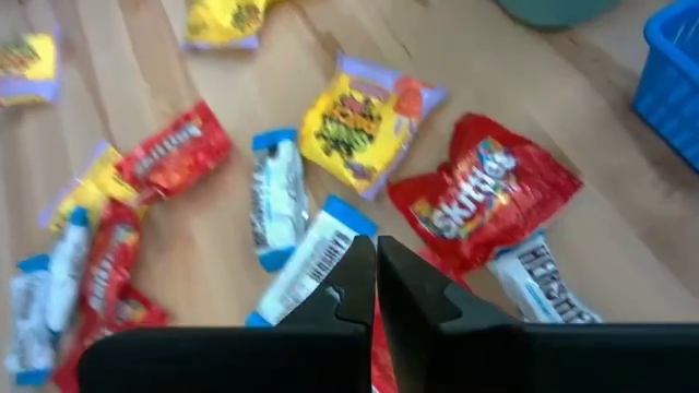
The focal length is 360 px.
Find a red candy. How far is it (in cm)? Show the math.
Position in the image: (476, 205)
Edges: (426, 243), (532, 143)
Size in pixels = √((532 - 426)² + (243 - 143)²) = 146 px
True size ≈ 7.4 cm
Depth = focal length × true size / size in pixels = 360 × 7.4 / 146 = 18.2 cm
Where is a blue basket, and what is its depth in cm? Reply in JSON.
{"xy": [666, 104], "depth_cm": 14.8}
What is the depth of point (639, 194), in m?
0.17
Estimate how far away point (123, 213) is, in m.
0.25
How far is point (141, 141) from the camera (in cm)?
28.3
